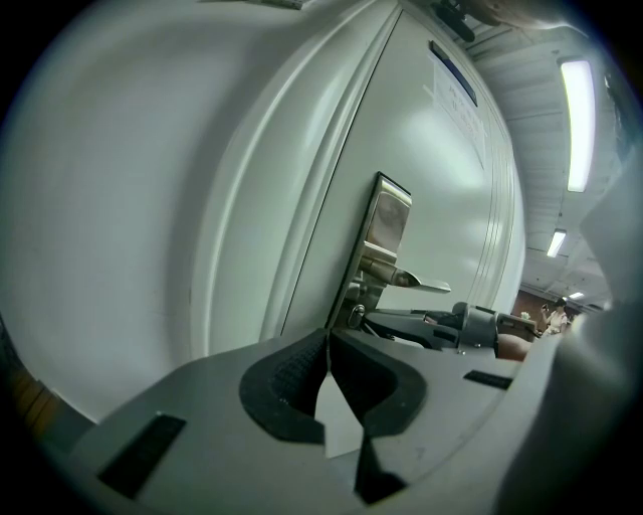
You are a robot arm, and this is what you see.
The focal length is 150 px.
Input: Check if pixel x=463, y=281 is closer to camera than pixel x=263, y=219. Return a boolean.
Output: false
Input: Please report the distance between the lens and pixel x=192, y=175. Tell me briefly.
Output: Estimated at 0.104m.
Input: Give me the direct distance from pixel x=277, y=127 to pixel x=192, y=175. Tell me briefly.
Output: About 0.093m apart.
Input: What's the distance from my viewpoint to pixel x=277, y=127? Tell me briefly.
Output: That's 0.116m.
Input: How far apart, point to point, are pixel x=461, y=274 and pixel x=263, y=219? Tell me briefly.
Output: About 0.482m.
